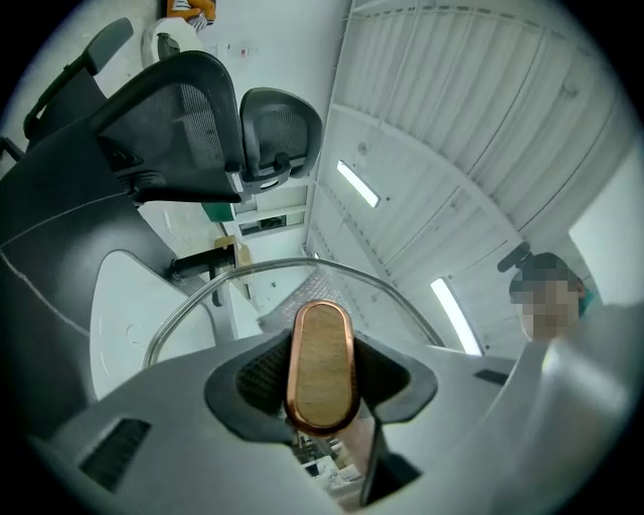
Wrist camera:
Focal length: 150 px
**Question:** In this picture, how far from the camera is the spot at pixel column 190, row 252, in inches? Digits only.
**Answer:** 66

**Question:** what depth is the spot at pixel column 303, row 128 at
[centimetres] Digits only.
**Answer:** 28

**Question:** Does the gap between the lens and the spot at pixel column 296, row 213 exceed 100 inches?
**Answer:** Yep

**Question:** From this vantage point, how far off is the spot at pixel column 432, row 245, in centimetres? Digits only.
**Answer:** 165

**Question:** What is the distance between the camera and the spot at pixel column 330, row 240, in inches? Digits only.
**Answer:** 166

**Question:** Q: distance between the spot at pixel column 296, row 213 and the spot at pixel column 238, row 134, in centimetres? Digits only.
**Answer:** 451

